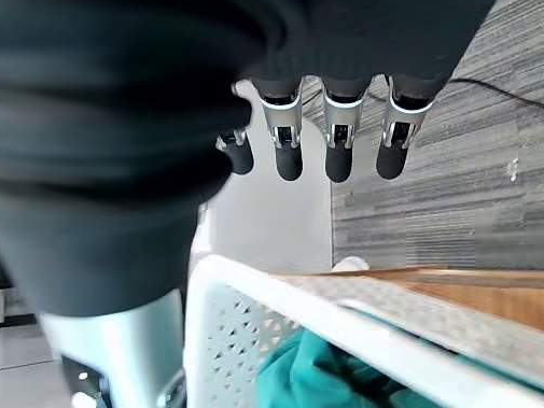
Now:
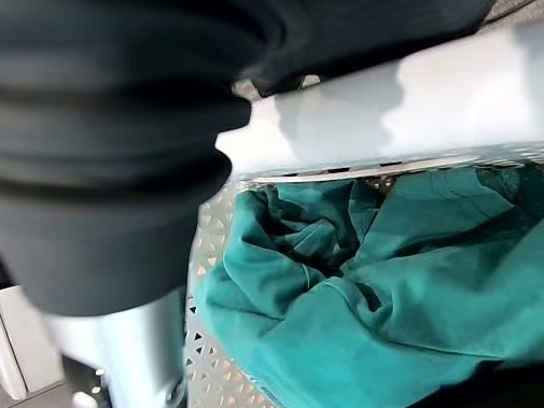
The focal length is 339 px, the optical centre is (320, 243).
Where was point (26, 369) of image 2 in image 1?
hidden
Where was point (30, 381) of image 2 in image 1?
hidden
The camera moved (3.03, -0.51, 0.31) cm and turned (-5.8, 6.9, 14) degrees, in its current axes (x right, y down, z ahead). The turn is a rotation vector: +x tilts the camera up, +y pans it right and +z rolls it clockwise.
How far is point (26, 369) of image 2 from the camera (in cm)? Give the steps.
Match in image 1: hidden, so can't triangulate
Depth by eye ~ 49.2 cm
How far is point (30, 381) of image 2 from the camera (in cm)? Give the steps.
Match in image 1: hidden, so can't triangulate
Depth by eye ~ 49.4 cm
